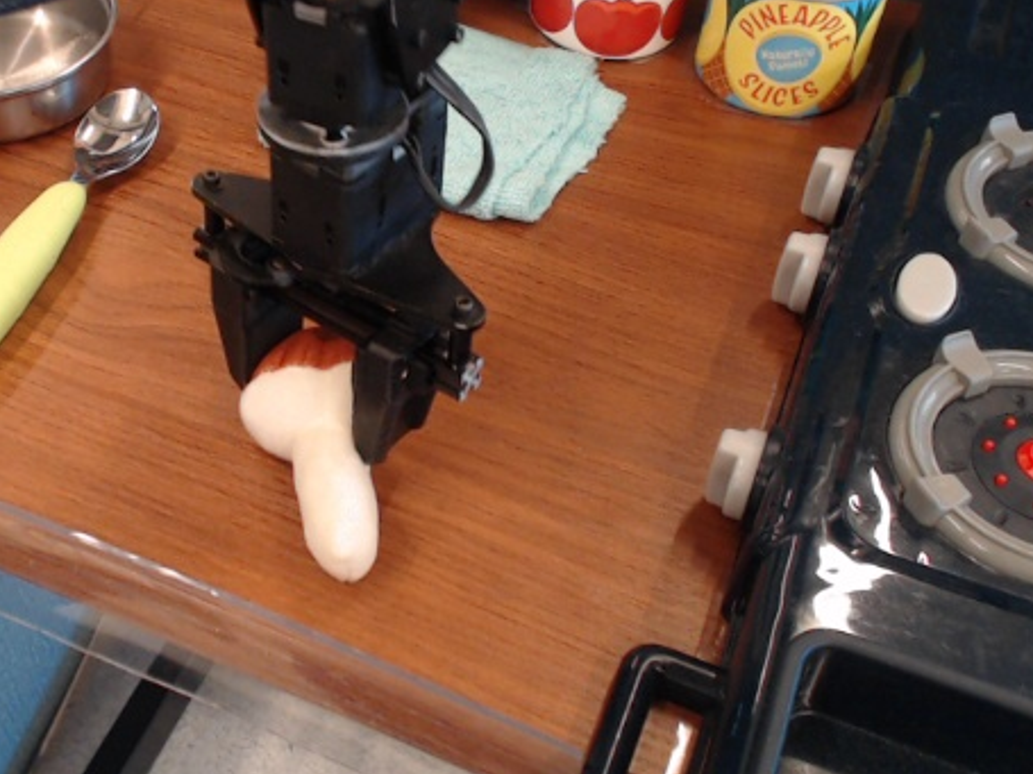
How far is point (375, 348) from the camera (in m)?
0.38
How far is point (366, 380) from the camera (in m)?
0.39
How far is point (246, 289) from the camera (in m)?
0.41
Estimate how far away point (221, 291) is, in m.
0.41
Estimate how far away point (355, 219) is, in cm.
36.8
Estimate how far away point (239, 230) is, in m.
0.41
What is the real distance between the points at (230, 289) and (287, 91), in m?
0.08
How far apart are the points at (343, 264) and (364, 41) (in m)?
0.07
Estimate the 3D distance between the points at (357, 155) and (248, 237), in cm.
7.0
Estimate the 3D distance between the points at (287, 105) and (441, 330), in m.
0.08
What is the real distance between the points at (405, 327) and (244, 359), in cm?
6.8
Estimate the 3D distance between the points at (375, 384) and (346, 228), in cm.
4.7
